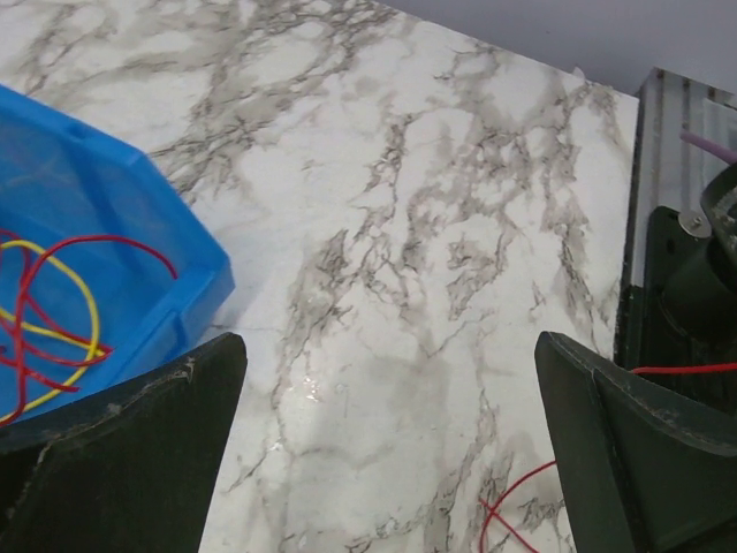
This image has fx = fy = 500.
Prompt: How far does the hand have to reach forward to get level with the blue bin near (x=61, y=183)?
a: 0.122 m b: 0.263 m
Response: a

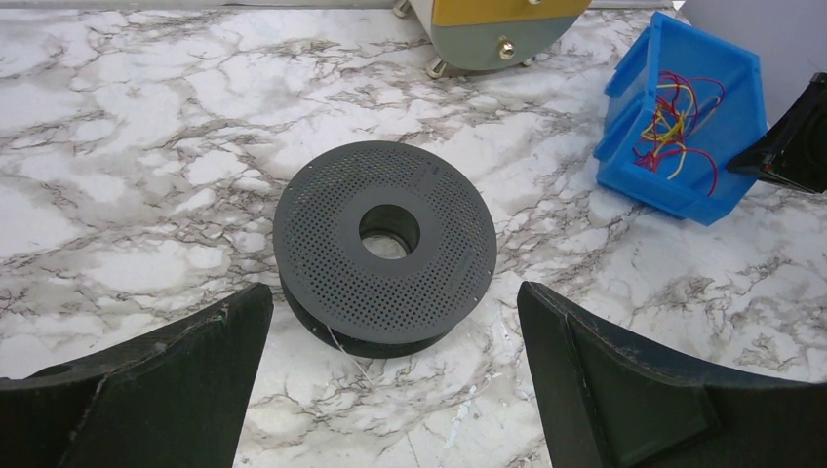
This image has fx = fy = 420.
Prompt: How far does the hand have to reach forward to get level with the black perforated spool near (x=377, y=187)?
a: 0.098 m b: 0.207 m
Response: b

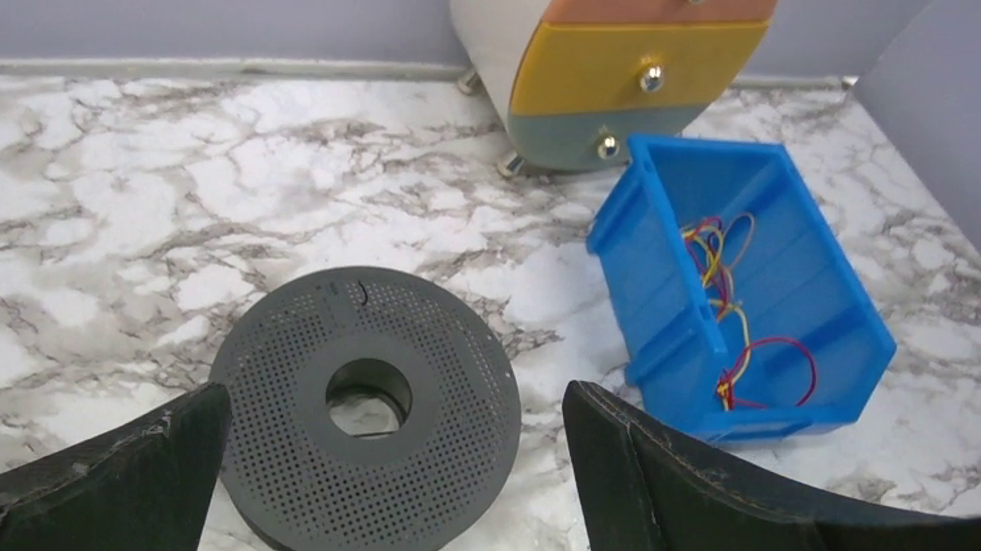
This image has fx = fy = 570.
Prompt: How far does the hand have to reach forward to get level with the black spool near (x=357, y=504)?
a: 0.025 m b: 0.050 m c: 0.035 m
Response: b

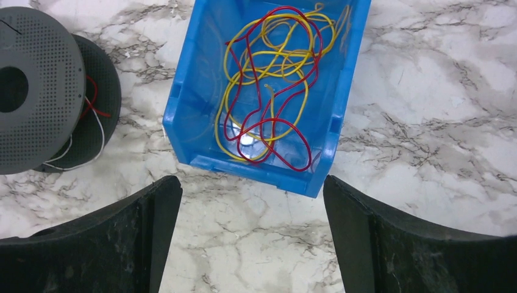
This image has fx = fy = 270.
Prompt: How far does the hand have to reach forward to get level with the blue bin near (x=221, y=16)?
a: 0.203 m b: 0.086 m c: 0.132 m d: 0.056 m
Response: a

